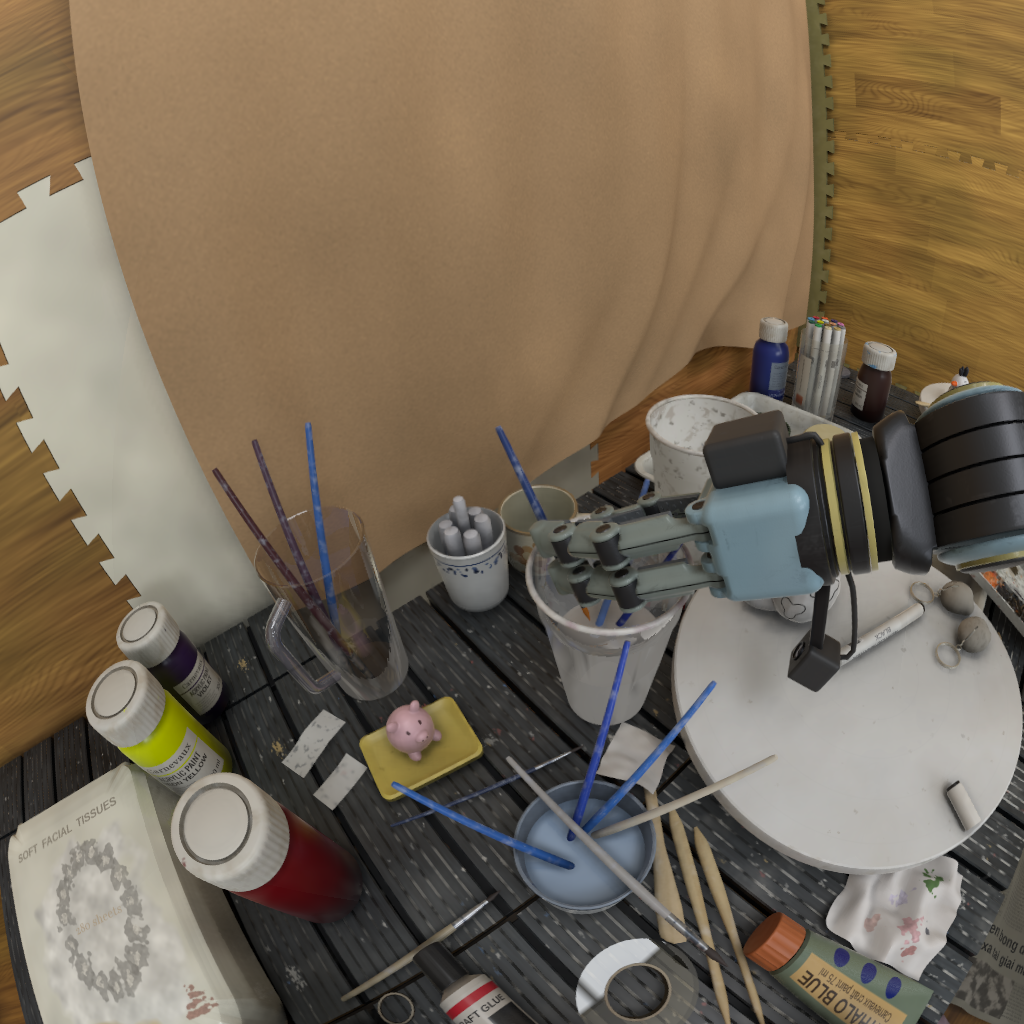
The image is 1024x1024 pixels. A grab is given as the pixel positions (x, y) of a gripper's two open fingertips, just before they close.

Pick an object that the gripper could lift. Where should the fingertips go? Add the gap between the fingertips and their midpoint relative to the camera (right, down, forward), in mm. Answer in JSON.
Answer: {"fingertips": [[215, 904], [280, 782]], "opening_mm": 83, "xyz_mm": [-140, 176, 205]}

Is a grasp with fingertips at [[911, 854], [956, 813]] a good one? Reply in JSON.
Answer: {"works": false, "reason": "finger_hits_object"}

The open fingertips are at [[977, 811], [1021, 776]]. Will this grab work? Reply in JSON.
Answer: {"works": false, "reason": "misses"}

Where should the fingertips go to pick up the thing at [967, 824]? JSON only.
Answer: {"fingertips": [[942, 819], [973, 798]]}

